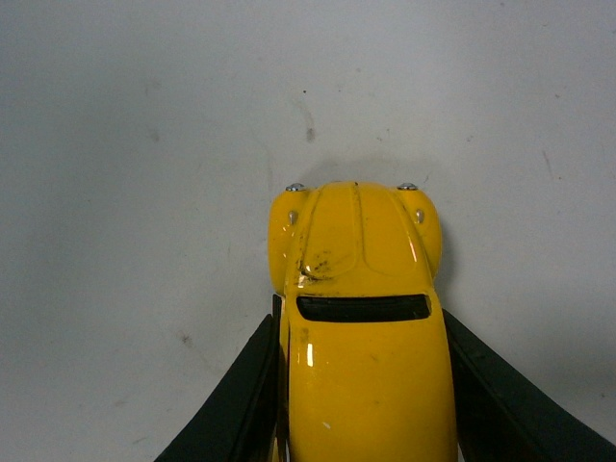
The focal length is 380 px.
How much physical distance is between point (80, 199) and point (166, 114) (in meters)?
0.042

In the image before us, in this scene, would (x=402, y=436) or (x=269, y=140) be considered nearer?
(x=402, y=436)

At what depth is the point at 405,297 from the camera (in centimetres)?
8.7

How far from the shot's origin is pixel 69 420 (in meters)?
0.110

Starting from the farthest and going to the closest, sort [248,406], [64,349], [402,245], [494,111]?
[494,111] > [64,349] > [402,245] > [248,406]

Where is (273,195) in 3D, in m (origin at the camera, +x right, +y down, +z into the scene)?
(-0.012, -0.013, 0.130)

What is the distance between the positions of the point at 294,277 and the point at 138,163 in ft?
0.253

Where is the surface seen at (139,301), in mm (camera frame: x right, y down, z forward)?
(-53, 21, 119)

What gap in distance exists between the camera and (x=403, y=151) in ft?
0.446

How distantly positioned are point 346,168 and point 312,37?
0.185 ft

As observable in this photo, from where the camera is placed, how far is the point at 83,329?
117 mm

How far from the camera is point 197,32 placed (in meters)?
0.146

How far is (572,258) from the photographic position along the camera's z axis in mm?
128

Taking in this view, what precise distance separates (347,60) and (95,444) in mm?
152

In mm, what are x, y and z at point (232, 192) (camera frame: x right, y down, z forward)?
(-26, -15, 130)

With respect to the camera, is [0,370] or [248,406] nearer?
[248,406]

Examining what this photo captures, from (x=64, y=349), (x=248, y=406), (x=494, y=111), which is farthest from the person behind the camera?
(x=494, y=111)

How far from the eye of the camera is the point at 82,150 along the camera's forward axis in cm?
13.1

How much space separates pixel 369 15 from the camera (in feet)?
0.494

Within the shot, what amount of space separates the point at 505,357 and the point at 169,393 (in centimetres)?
10.4

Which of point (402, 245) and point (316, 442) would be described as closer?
point (316, 442)

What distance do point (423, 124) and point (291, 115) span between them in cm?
4.8

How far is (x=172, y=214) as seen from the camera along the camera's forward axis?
12.7 centimetres
